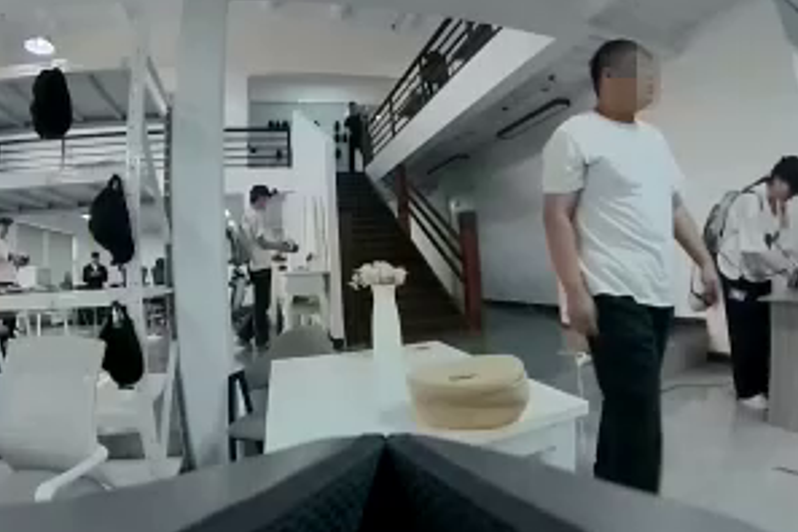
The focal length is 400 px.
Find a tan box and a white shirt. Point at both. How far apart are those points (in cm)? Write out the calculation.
Tan box: pixel (468, 388), depth ≈ 65.0 cm
White shirt: pixel (622, 267), depth ≈ 113.9 cm
Difference in the image plane ≈ 60.6 cm
Depth difference = 113.9 − 65.0 = 48.9 cm
Straight-line distance = √(difference in the image plane² + depth difference²) = √(60.6² + 48.9²) = 77.9 cm
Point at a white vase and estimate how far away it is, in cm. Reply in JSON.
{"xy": [382, 304], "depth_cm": 126.5}
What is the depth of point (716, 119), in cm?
253.4
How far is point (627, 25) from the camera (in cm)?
260.8
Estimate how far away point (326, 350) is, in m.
1.817
